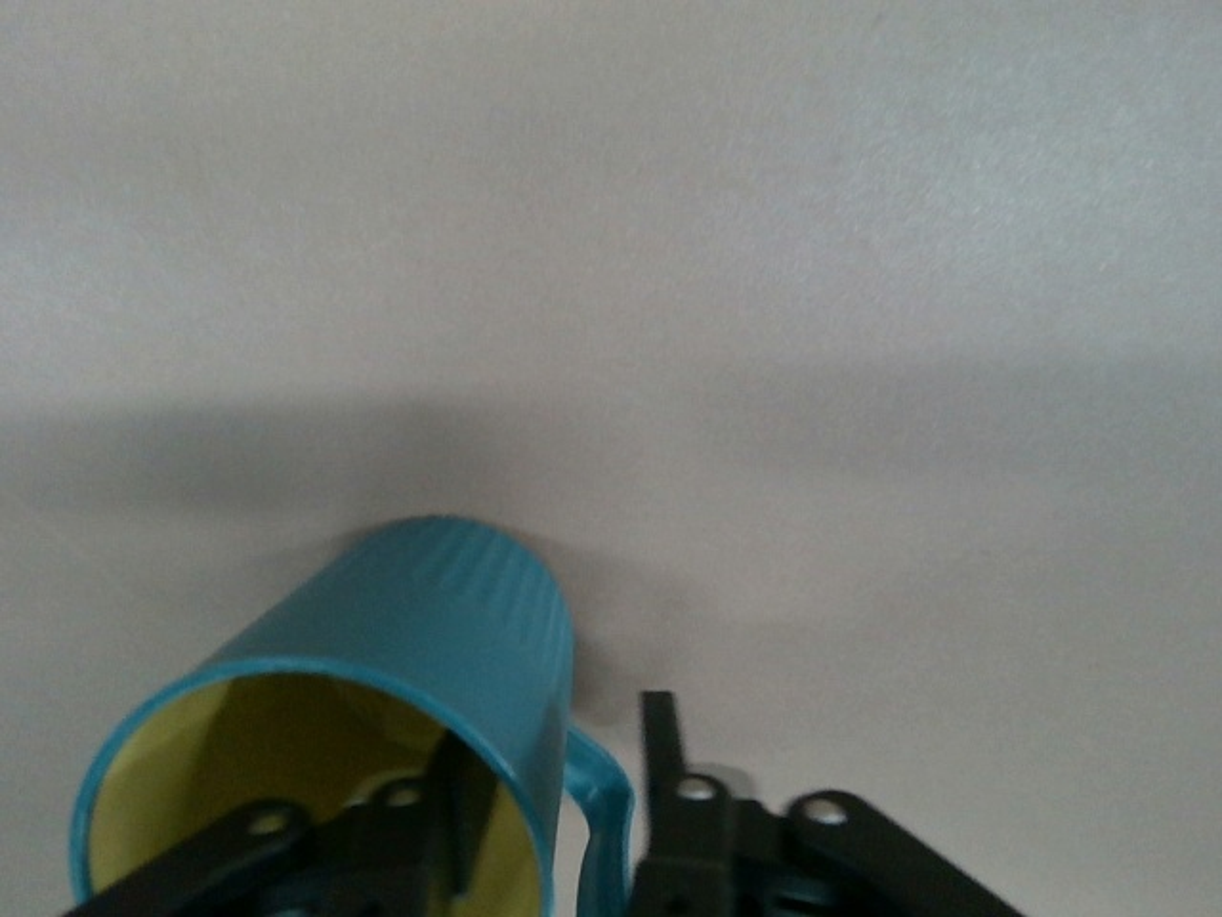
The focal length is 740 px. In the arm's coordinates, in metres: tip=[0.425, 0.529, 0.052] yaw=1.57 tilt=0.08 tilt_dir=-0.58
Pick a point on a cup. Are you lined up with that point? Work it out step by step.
Cup: at (430, 621)
Spot straight below the gripper: (567, 730)
Error right in the picture ≈ -0.025 m
Error up in the picture ≈ 0.031 m
Picture right, in the arm's axes = (cos(yaw), sin(yaw)) = (cos(1.57), sin(1.57)) = (0.001, 1.000)
Picture up, in the arm's axes = (-sin(yaw), cos(yaw)) = (-1.000, 0.001)
Move = error right × picture right + error up × picture up = -0.025 × (0.001, 1.000) + 0.031 × (-1.000, 0.001) = (-0.031, -0.025) m
Target = tip + move = (0.425, 0.529) + (-0.031, -0.025) = (0.394, 0.504) m
Distance to move = √((-0.031)² + (-0.025)²) = 0.040 m
Lined up (within 0.02 m)? 0.040 ≥ 0.02, so no
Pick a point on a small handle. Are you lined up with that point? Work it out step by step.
Small handle: at (608, 812)
Spot straight below the gripper: (567, 730)
Error right in the picture ≈ 0.008 m
Error up in the picture ≈ -0.033 m
Picture right, in the arm's axes = (cos(yaw), sin(yaw)) = (cos(1.57), sin(1.57)) = (0.001, 1.000)
Picture up, in the arm's axes = (-sin(yaw), cos(yaw)) = (-1.000, 0.001)
Move = error right × picture right + error up × picture up = 0.008 × (0.001, 1.000) + (-0.033) × (-1.000, 0.001) = (0.033, 0.008) m
Target = tip + move = (0.425, 0.529) + (0.033, 0.008) = (0.458, 0.537) m
Distance to move = √(0.033² + 0.008²) = 0.034 m
Lined up (within 0.02 m)? 0.034 ≥ 0.02, so no
